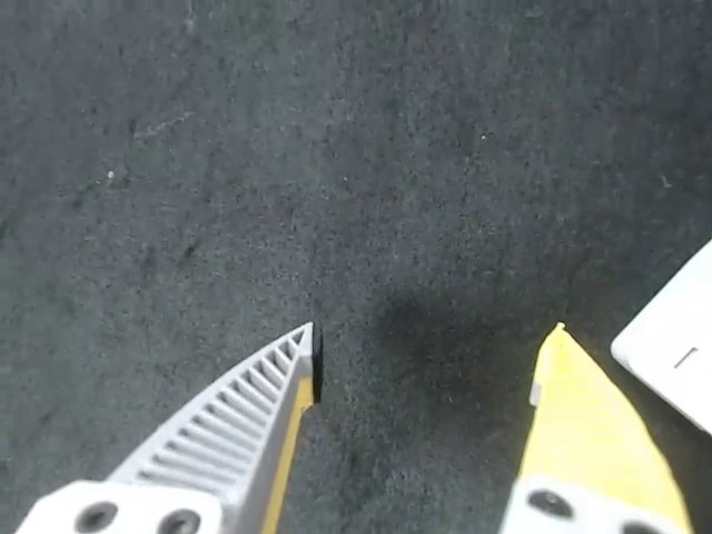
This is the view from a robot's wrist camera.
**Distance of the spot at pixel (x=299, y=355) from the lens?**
~11.2 cm

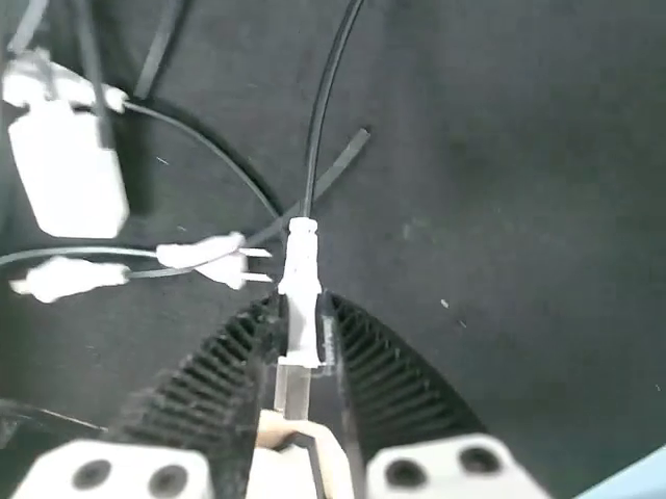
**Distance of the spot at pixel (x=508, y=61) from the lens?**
~17.8 cm

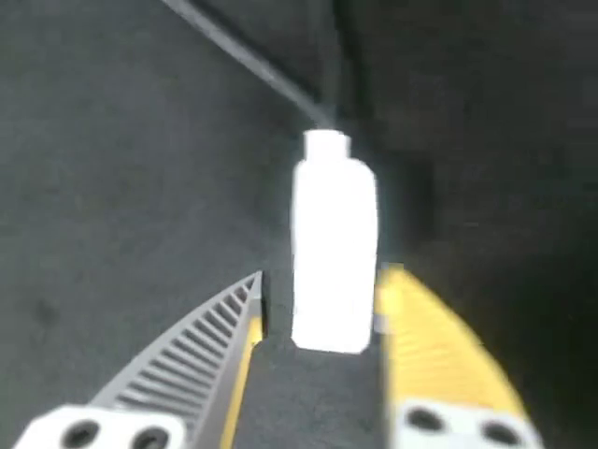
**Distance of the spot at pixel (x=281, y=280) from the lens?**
~14.4 cm

